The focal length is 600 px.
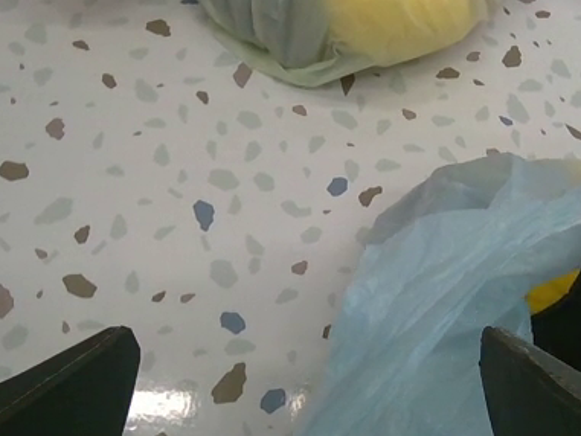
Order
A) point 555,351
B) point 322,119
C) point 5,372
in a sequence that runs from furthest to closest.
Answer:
point 322,119 → point 5,372 → point 555,351

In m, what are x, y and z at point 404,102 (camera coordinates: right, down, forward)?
(0.083, -0.083, 0.430)

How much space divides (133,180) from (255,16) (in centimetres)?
13.6

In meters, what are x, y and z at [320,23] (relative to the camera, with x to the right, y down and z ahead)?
(0.020, -0.122, 0.380)

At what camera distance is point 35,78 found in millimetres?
422

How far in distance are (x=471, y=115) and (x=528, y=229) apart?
8.76 inches

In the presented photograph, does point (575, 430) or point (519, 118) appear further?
point (519, 118)

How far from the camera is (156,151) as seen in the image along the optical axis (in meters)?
0.400

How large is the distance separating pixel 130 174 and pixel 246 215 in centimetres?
7.9

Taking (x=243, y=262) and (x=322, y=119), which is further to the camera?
(x=322, y=119)

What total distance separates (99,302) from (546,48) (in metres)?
0.382

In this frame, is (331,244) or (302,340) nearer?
(302,340)

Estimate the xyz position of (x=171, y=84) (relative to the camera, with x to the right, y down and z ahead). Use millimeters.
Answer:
(-82, -93, 426)

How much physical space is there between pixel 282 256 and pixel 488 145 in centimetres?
17.2

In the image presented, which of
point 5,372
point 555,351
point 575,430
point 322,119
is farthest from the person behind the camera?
point 322,119

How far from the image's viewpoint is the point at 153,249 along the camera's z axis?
0.369 metres

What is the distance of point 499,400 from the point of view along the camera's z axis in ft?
0.418

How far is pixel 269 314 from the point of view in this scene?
35.3 cm

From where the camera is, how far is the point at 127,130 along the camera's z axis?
0.406 m

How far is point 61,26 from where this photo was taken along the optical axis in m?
0.444

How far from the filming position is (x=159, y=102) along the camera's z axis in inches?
16.44

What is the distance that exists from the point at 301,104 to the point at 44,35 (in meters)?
0.188

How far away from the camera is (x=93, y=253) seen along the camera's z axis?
14.38 inches
